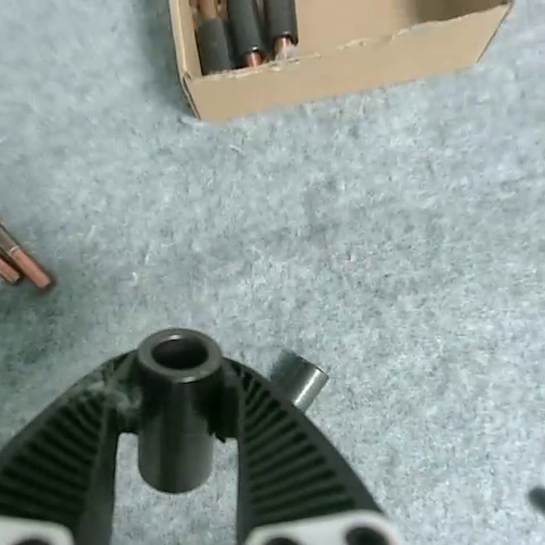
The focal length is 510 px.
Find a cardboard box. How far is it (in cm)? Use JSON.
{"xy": [338, 63], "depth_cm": 26.3}
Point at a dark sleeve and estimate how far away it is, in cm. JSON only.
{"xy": [177, 414], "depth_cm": 11.2}
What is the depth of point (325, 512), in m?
0.081
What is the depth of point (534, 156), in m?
0.266
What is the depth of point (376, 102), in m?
0.288
